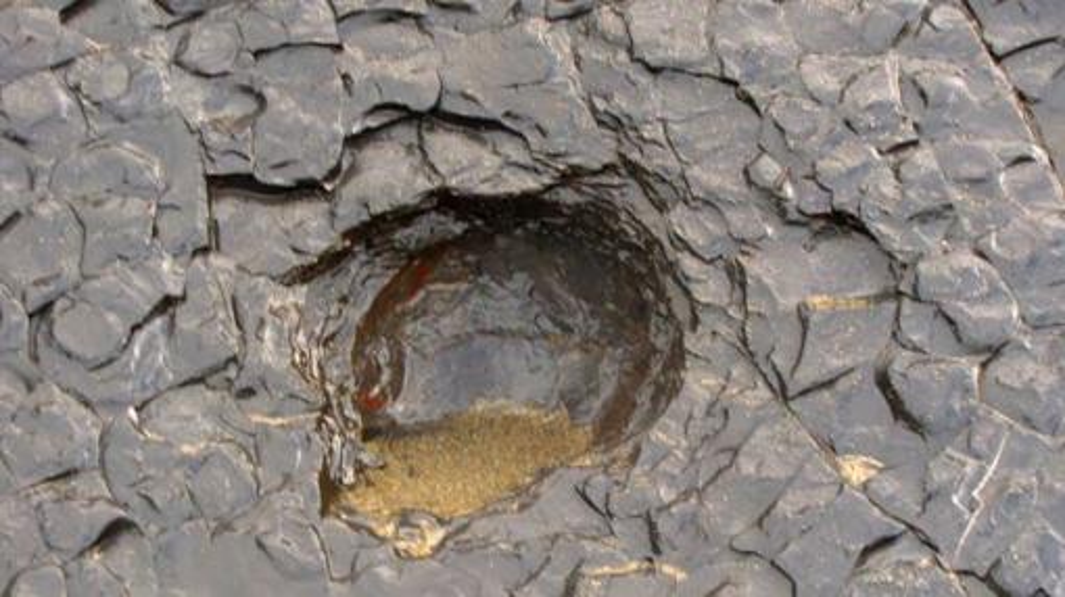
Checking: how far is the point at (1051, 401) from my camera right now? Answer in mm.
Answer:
Somewhere near 1835 mm.
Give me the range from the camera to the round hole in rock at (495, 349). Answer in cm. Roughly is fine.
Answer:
193 cm or so.
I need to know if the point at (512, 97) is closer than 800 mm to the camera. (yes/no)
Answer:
No.
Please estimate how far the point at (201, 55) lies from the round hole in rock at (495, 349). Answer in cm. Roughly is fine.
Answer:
That's roughly 26 cm.
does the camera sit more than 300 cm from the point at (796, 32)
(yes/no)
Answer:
No.
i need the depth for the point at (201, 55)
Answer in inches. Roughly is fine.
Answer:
About 74 in.
